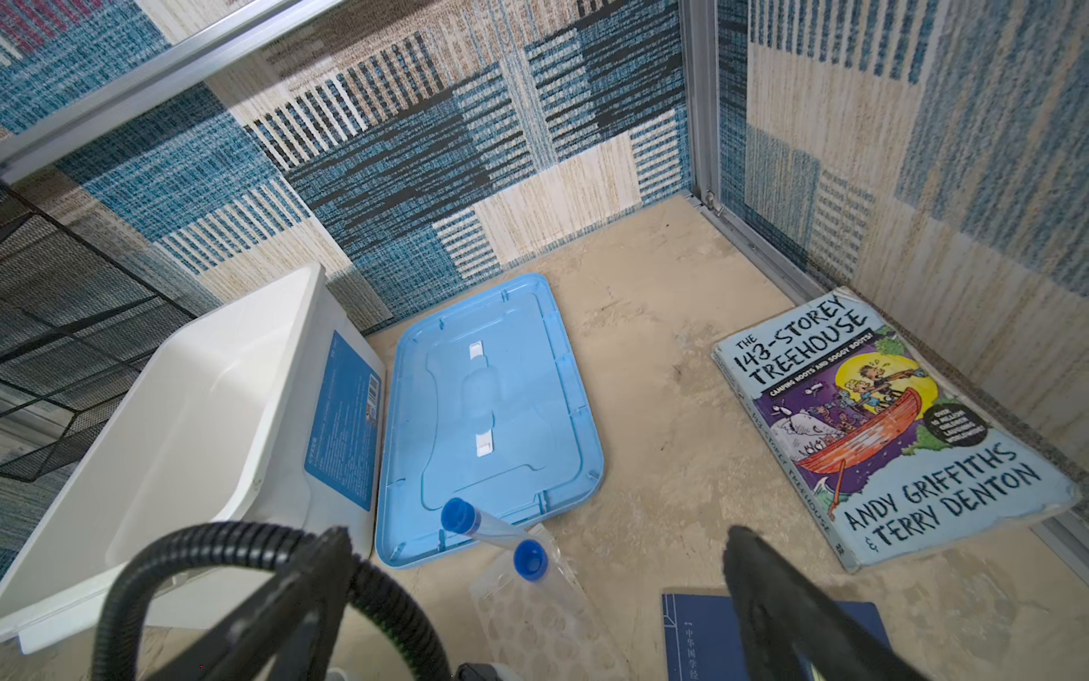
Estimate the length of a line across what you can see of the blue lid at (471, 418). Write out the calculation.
True size ≈ 25.1 cm
Edges: (384, 449), (581, 380)
Size in pixels = √((581 − 384)² + (449 − 380)²) = 209 px
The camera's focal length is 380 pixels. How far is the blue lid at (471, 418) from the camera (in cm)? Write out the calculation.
Depth = focal length × true size / size in pixels = 380 × 25.1 / 209 = 45.6 cm
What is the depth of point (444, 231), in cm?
60.8
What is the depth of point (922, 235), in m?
0.314
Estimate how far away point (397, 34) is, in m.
0.447
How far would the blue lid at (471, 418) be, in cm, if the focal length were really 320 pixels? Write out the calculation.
Depth = focal length × true size / size in pixels = 320 × 25.1 / 209 = 38.4 cm
